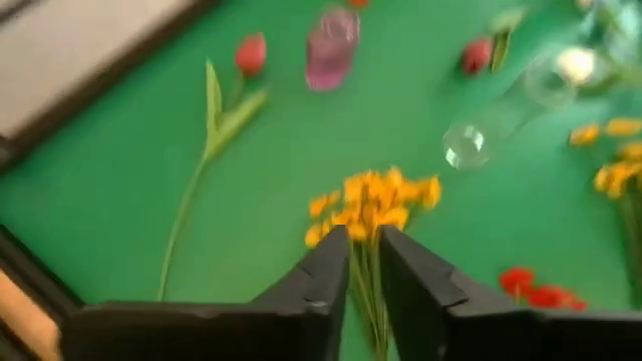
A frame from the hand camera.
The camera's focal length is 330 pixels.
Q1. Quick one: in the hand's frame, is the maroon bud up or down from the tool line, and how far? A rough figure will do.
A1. up: 7cm

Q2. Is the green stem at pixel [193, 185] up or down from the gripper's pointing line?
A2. down

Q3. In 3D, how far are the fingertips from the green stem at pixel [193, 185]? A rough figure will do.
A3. 30cm

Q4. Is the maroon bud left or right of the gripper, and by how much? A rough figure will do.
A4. right: 19cm

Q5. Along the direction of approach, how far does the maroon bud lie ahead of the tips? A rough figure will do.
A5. 36cm

